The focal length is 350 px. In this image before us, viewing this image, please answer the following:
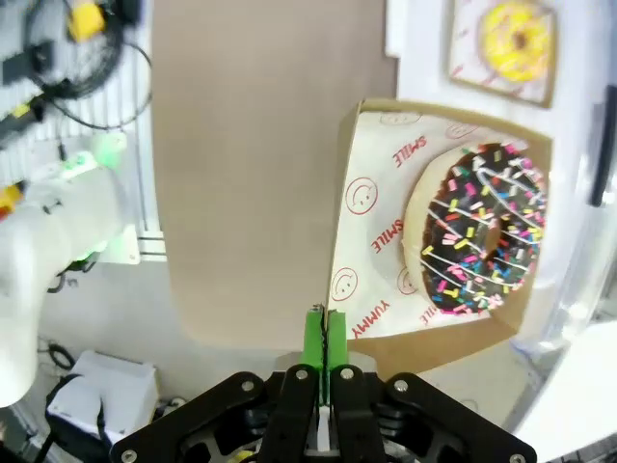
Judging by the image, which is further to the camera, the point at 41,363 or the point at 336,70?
the point at 41,363

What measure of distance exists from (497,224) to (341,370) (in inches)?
4.48

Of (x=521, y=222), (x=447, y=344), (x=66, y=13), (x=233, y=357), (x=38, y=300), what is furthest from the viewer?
(x=233, y=357)

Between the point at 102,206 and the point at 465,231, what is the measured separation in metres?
0.542

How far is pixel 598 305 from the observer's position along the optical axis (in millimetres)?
506

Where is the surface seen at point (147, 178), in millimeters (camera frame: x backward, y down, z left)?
(-554, -105, 279)

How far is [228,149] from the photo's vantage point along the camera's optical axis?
1.279ft

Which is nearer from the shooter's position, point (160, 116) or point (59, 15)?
point (160, 116)

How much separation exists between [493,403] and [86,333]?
8.769 feet

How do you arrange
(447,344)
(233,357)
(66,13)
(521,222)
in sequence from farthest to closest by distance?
(233,357) > (66,13) > (447,344) > (521,222)

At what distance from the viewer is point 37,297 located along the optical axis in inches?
13.12

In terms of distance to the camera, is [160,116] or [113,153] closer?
[160,116]

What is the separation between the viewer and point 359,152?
15.5cm

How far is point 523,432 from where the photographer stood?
707 mm

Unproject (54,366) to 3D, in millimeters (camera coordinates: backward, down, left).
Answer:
(-1841, 868, 1760)

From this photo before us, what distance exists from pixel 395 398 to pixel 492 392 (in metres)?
2.422

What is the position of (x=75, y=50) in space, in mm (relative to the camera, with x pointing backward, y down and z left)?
(-436, -322, 398)

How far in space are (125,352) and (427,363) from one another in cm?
201.9

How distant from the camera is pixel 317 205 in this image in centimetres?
42.2

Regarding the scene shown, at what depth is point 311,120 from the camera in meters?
0.376

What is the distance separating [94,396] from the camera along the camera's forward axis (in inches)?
57.88

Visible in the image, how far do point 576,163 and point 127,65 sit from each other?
69.6cm

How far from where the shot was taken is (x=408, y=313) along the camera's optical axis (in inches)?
7.73
